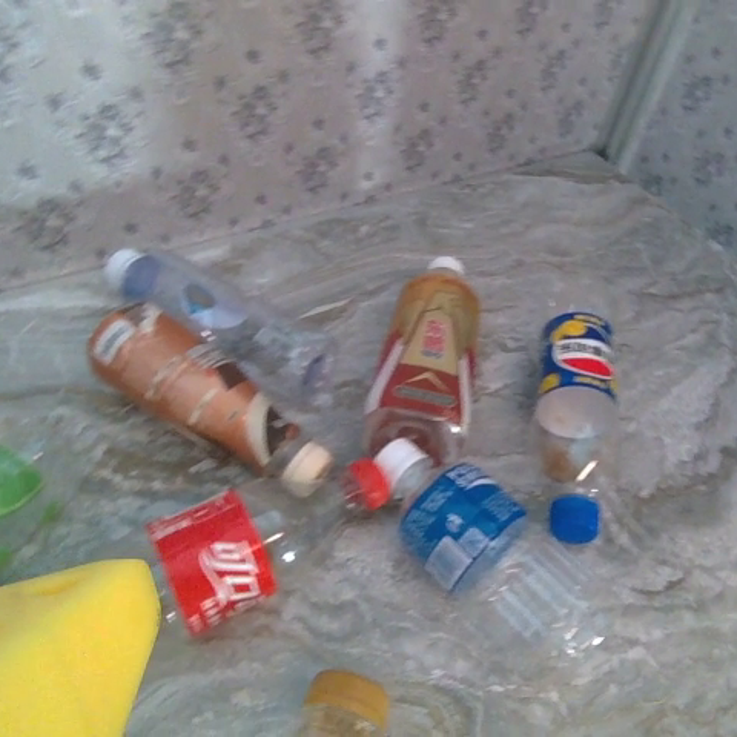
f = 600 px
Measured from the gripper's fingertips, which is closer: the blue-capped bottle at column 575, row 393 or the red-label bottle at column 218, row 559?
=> The red-label bottle
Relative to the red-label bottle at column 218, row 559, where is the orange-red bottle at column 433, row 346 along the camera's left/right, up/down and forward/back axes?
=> 4.0 inches to the right, 4.2 inches up, 4.3 inches forward
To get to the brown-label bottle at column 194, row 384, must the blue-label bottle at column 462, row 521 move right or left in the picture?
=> Left
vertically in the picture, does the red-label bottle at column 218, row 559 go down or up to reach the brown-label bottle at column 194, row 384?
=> Up
